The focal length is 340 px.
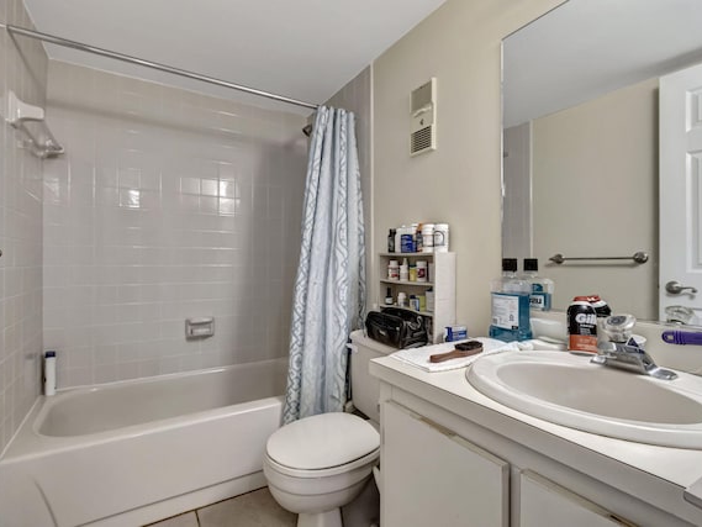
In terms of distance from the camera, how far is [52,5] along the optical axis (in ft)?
4.61

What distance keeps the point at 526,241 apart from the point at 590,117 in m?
0.40

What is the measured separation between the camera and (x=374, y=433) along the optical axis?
4.37ft

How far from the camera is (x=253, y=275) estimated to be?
2395mm

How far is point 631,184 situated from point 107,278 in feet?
7.93

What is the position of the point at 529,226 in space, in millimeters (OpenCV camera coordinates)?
(606, -126, 1173)

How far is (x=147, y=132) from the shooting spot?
203cm

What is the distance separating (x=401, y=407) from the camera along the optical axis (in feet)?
2.88

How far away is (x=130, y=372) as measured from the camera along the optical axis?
2.00m

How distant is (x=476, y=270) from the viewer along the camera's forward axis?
1325 mm

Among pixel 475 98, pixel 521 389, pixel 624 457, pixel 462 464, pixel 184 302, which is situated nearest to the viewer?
pixel 624 457

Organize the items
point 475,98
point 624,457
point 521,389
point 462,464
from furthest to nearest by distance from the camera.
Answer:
point 475,98 → point 521,389 → point 462,464 → point 624,457

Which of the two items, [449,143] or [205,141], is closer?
[449,143]

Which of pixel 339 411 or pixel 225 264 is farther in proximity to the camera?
pixel 225 264

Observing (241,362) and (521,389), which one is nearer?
(521,389)

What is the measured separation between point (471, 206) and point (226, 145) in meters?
1.71

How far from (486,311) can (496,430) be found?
71 cm

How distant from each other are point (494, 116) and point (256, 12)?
43.6 inches

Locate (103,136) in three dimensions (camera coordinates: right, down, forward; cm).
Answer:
(-143, -73, 191)

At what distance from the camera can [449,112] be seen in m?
1.42

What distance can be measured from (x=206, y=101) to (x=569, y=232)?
221 cm

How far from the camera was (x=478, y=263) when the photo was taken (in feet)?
4.33

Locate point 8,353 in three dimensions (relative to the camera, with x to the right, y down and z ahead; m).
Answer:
(-1.32, 0.35, 1.26)
